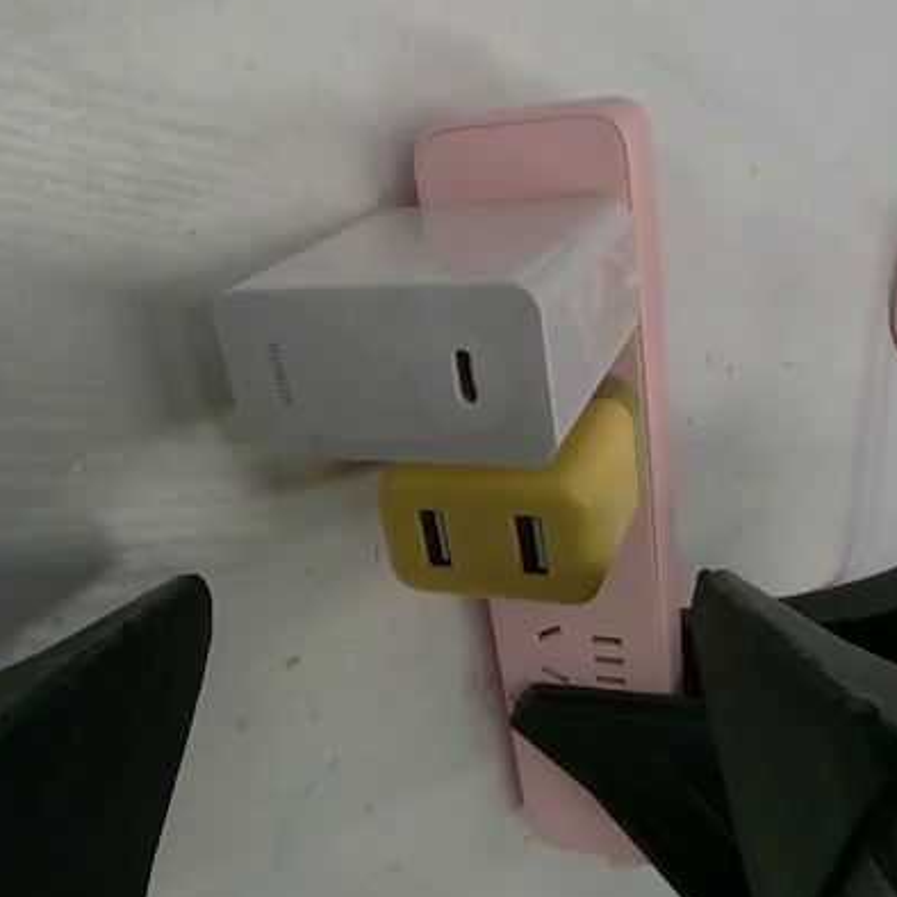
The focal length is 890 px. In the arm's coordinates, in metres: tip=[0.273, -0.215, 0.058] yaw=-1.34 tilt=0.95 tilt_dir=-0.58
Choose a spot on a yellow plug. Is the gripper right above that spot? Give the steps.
Yellow plug: pixel (490, 531)
Where the gripper would land: (393, 564)
Gap right in the image ≈ 0.008 m
Gap up in the image ≈ 0.008 m
Image right, in the arm's axes = (cos(yaw), sin(yaw)) = (cos(-1.34), sin(-1.34)) = (0.229, -0.973)
Image up, in the arm's axes = (-sin(yaw), cos(yaw)) = (0.973, 0.229)
Move = gap right × image right + gap up × image up = 0.008 × (0.229, -0.973) + 0.008 × (0.973, 0.229) = (0.010, -0.006) m
New position = tip + move = (0.273, -0.215) + (0.010, -0.006) = (0.283, -0.221) m
Length of the move = √(0.010² + (-0.006)²) = 0.012 m
Lined up (within 0.02 m)? 0.012 < 0.02, so yes
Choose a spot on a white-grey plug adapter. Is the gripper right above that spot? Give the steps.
White-grey plug adapter: pixel (438, 333)
Where the gripper would land: (393, 564)
Gap right in the image ≈ -0.009 m (as if seen from straight overhead; perspective puts the point's pixel right of the landing spot)
Gap up in the image ≈ 0.044 m
Image right, in the arm's axes = (cos(yaw), sin(yaw)) = (cos(-1.34), sin(-1.34)) = (0.229, -0.973)
Image up, in the arm's axes = (-sin(yaw), cos(yaw)) = (0.973, 0.229)
Move = gap right × image right + gap up × image up = -0.009 × (0.229, -0.973) + 0.044 × (0.973, 0.229) = (0.041, 0.019) m
New position = tip + move = (0.273, -0.215) + (0.041, 0.019) = (0.314, -0.196) m
Length of the move = √(0.041² + 0.019²) = 0.045 m
Lined up (within 0.02 m)? 0.045 ≥ 0.02, so no
